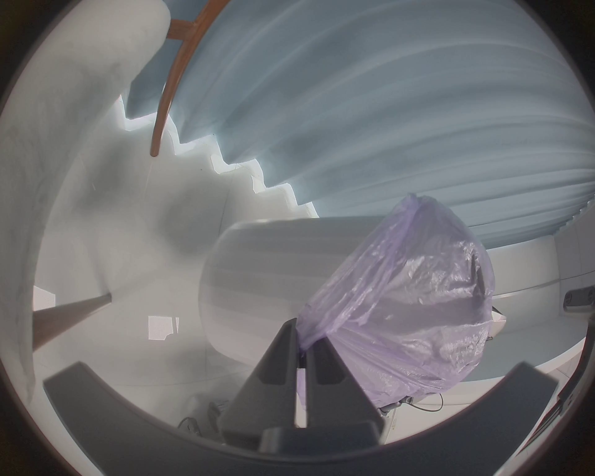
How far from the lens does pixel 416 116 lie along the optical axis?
0.333 m

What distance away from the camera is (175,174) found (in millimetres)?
405

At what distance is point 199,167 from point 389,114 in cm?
63.6

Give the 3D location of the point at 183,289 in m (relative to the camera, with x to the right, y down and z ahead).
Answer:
(-0.333, 0.147, 0.392)

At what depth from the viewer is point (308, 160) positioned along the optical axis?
22.28 inches

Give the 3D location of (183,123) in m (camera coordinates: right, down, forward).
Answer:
(-0.335, -0.336, 0.340)

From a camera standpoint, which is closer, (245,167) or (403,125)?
(403,125)

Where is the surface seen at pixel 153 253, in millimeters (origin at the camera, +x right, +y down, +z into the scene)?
(-393, 40, 343)

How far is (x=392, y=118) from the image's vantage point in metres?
0.377

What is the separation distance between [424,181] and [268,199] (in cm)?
70.0

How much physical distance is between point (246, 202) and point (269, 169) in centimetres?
16.5

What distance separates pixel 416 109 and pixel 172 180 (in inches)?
29.82

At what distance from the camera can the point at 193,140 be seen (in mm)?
417

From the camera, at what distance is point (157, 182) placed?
14.22 inches

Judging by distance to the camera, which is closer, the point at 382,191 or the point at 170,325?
the point at 170,325

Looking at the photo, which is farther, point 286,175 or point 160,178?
point 286,175

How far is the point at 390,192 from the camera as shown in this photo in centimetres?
68.3

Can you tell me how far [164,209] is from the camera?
376mm

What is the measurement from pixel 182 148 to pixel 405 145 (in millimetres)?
770

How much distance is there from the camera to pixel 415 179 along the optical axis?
0.550m

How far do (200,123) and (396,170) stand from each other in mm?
703
